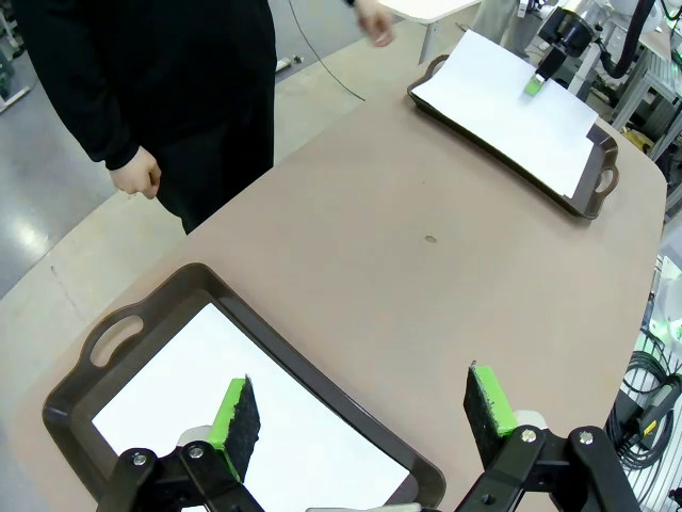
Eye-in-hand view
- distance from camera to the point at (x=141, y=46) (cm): 43
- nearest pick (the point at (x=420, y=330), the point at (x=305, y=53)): point at (x=420, y=330)
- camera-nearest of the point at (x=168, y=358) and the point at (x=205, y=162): point at (x=168, y=358)
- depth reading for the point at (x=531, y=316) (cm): 47
